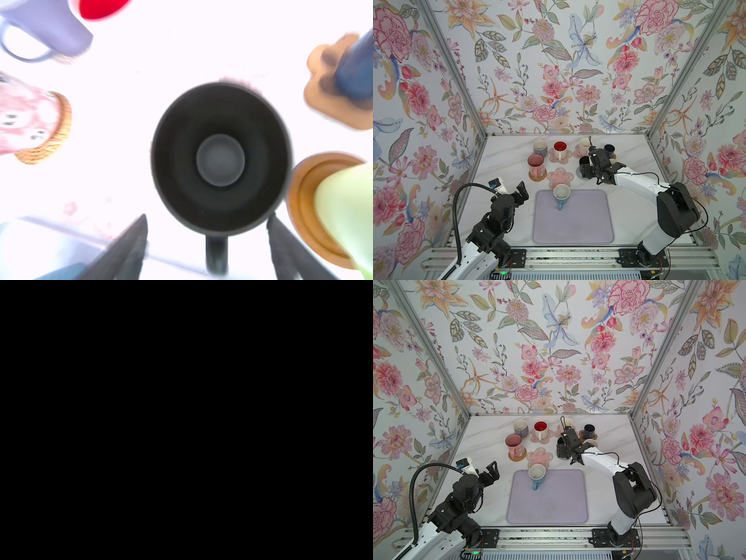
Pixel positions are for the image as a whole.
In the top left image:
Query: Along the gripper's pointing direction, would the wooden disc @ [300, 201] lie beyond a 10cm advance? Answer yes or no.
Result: No
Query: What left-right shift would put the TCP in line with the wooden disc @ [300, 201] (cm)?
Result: It comes to 10.7cm to the right.
